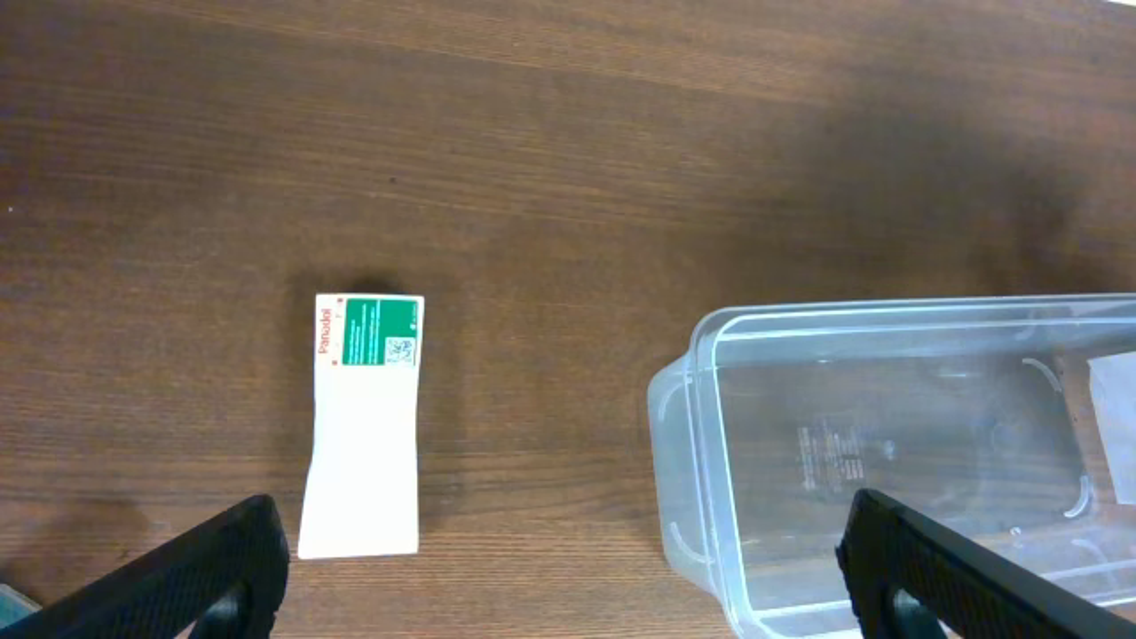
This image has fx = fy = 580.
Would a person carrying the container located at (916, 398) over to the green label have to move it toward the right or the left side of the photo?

left

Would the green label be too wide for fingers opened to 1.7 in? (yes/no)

No

